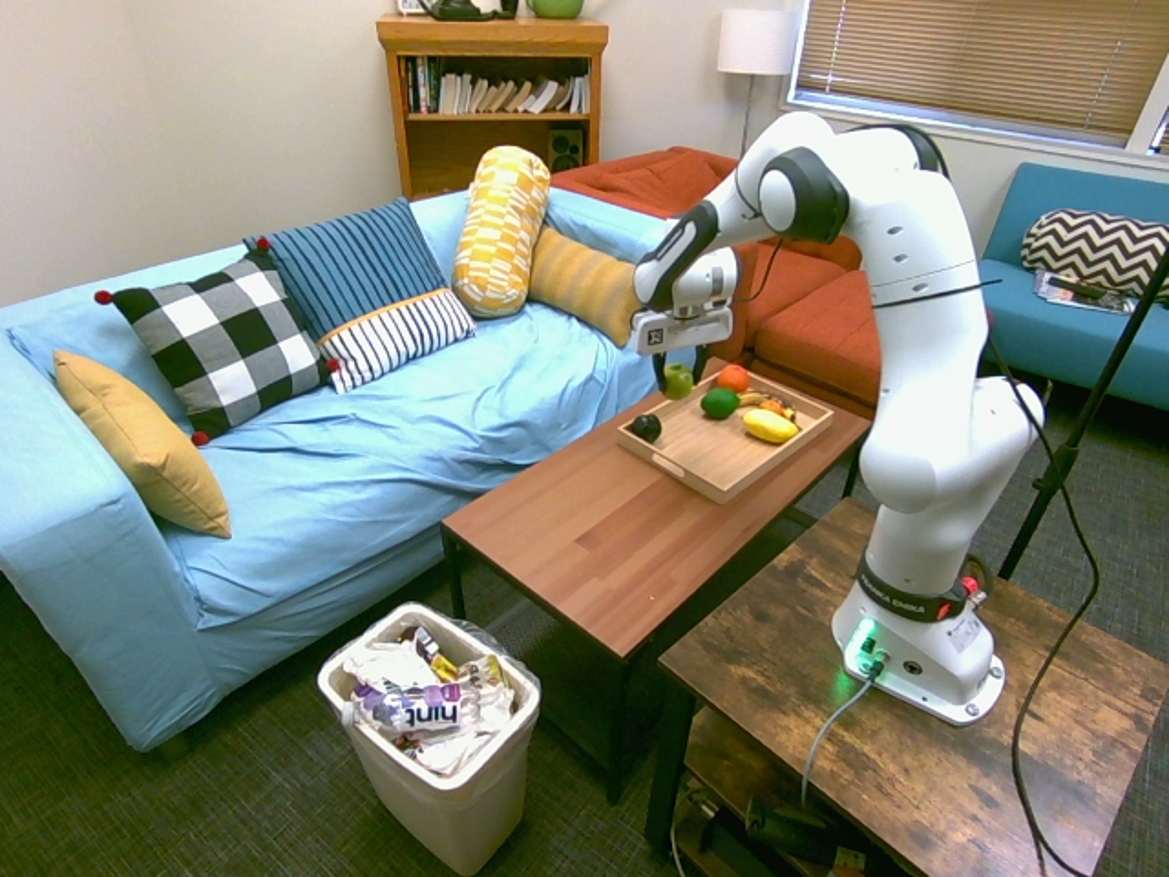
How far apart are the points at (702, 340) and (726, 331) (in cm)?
5.1
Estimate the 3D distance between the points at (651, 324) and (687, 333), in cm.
8.2
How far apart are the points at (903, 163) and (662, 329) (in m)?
0.586
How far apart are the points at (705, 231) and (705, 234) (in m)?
0.005
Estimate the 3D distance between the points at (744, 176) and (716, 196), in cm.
6.5
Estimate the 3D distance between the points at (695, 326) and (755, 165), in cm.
45.8
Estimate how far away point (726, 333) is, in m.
1.399
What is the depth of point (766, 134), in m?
0.918
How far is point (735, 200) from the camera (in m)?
0.994
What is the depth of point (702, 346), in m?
1.406
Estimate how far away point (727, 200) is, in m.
1.004
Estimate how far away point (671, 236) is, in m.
1.099
